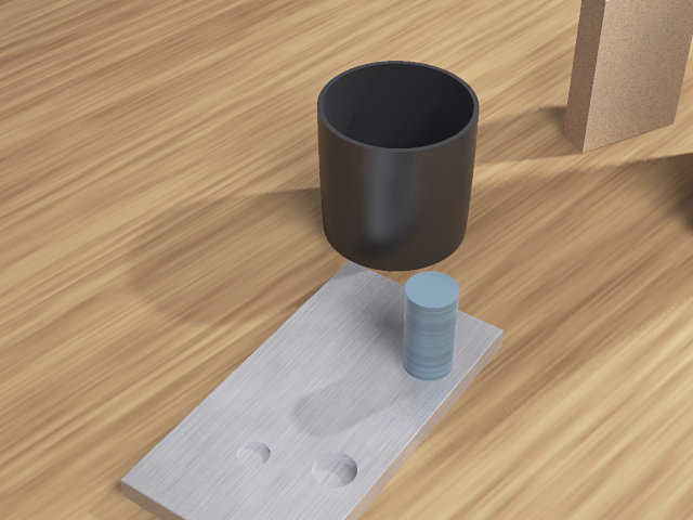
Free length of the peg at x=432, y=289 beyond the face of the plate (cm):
5
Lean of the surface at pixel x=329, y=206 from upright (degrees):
2
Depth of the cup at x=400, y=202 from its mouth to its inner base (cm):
8
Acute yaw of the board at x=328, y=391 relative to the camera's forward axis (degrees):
35
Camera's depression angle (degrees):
41
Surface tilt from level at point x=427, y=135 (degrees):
89
